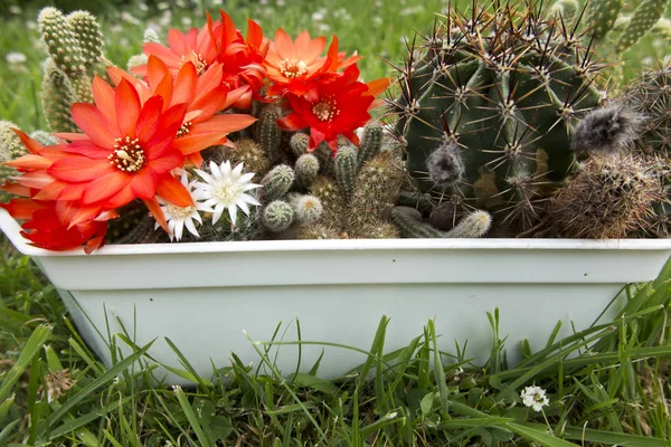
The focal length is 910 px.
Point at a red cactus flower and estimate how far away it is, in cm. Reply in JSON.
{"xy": [195, 98], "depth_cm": 49.2}
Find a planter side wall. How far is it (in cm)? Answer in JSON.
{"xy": [338, 320], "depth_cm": 50.6}
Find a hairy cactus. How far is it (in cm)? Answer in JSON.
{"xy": [606, 199], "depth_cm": 47.2}
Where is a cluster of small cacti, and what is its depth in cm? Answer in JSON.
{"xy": [68, 63], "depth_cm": 53.3}
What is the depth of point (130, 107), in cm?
47.7
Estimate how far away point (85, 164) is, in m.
0.468
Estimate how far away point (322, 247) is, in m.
0.468
